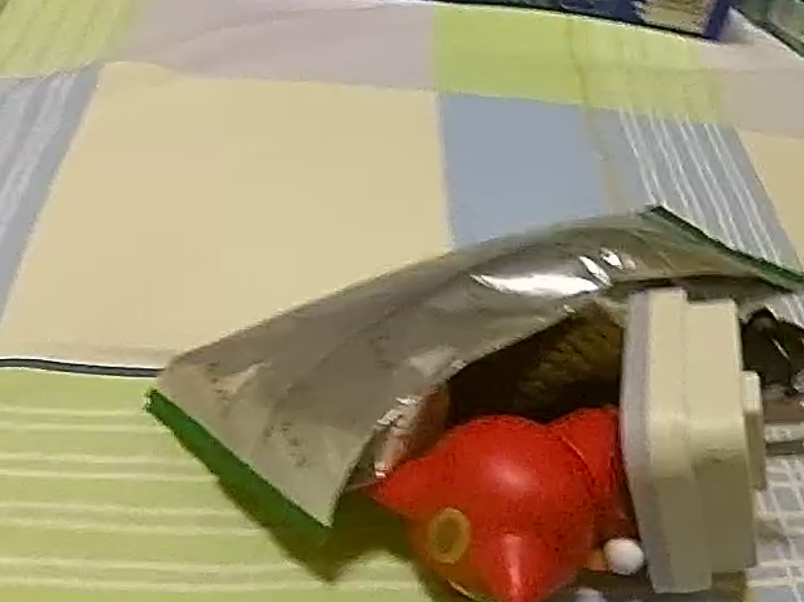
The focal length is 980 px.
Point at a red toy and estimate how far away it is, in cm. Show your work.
Position in the image: (511, 506)
Edges: (476, 418), (570, 582)
Size in pixels = sqrt((570 - 476)**2 + (582 - 418)**2) = 189 px
Real size ~ 4.5 cm
Depth = focal length * real size / size in pixels = 980 * 4.5 / 189 = 23.3 cm
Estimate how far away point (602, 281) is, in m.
0.26
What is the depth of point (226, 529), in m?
0.25
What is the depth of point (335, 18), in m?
0.44
